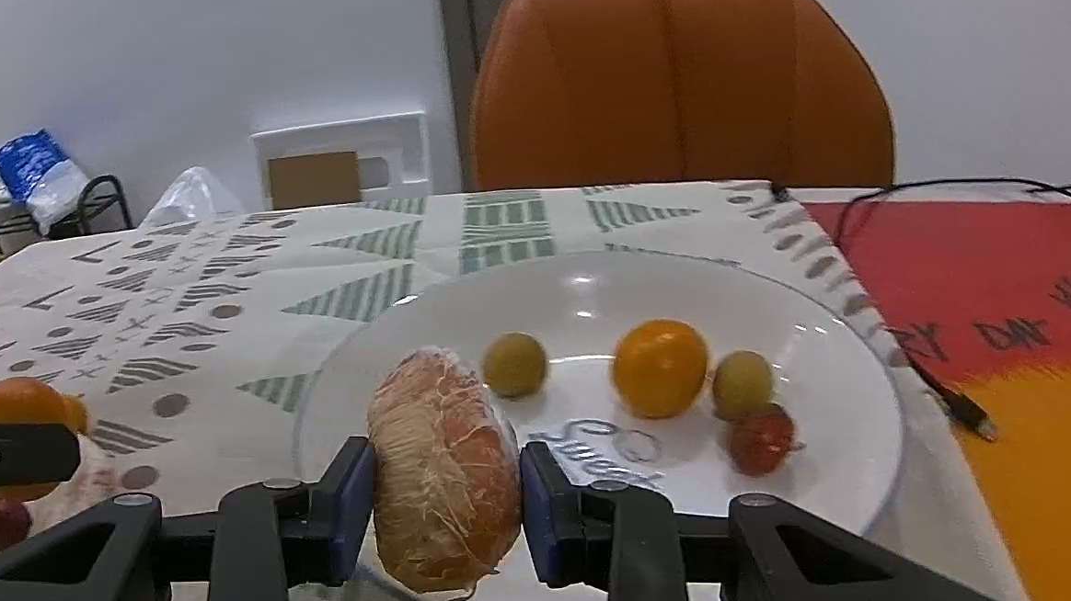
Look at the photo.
If a laser pointer held at the yellow-green fruit at (515, 365) put its dot on the small red fruit at (761, 439), in which direction across the image was it shining, left or right?
Right

If a person has spotted the yellow-green fruit at (515, 365), is looking rightward in the picture the right advice for finding the small red fruit at (761, 439)?
Yes

